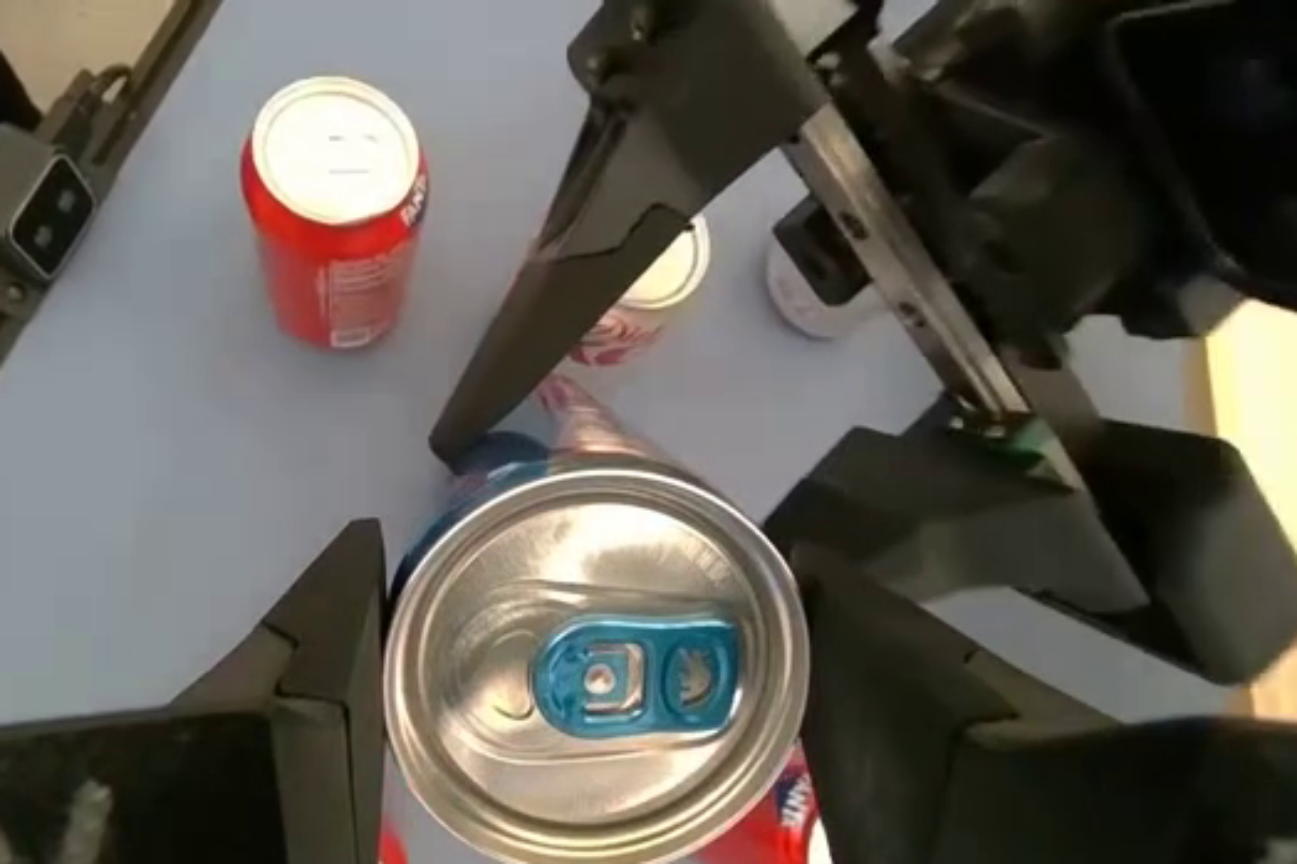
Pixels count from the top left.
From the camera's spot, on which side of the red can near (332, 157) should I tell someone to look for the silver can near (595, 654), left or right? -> right
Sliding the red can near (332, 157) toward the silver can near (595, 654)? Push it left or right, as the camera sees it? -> right
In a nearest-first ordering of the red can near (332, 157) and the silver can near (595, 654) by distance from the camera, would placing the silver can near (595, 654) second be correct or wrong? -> wrong
